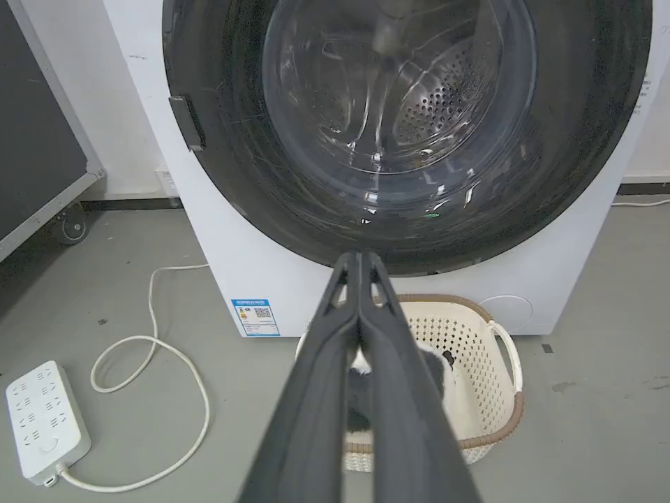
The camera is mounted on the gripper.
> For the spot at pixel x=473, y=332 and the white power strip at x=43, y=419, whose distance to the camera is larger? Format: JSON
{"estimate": "white power strip at x=43, y=419"}
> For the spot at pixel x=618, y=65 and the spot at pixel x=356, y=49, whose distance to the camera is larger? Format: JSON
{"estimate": "spot at pixel x=356, y=49"}
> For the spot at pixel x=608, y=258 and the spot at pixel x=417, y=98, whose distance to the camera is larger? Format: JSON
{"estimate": "spot at pixel x=608, y=258"}
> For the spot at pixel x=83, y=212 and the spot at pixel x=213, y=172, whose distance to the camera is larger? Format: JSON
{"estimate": "spot at pixel x=83, y=212"}
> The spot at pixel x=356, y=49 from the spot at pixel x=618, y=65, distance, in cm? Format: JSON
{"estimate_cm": 27.2}
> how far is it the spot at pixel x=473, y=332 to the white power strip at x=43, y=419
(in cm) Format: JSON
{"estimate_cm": 76.3}
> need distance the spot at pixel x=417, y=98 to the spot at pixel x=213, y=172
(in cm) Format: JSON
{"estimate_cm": 27.0}
